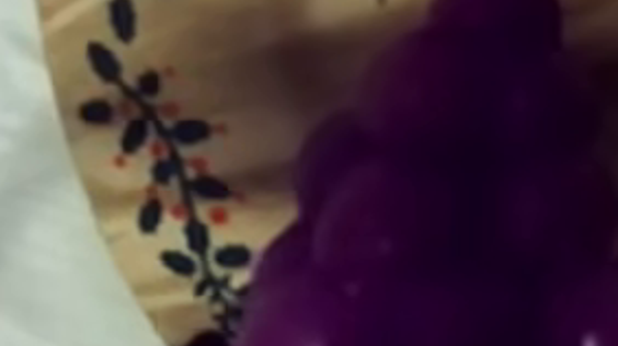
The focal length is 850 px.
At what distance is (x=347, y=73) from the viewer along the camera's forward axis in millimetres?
157

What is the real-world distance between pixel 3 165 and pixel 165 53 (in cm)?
6.3

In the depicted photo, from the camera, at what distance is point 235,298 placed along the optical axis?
17.3cm

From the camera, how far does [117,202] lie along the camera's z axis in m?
0.176

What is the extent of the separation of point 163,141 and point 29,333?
79 millimetres

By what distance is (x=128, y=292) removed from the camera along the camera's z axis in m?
0.197

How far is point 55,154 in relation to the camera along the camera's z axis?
194 millimetres

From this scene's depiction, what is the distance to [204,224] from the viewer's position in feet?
0.561

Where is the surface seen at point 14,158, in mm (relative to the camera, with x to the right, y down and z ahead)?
(-72, -4, 199)

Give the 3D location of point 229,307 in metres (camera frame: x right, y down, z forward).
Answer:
(-0.017, 0.028, 0.174)

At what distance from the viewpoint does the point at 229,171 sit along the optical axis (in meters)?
0.167

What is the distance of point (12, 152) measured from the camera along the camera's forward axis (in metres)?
0.199
